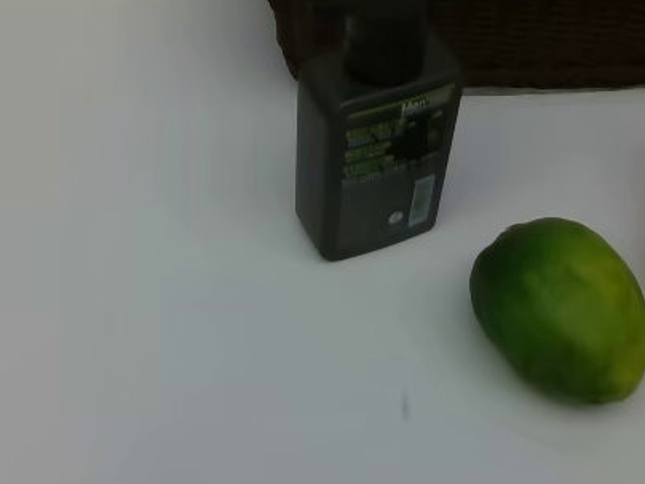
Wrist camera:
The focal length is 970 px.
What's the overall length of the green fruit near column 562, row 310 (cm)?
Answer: About 7.2 centimetres.
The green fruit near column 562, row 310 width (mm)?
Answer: About 51 millimetres.
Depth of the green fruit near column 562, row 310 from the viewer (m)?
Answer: About 0.328 metres.
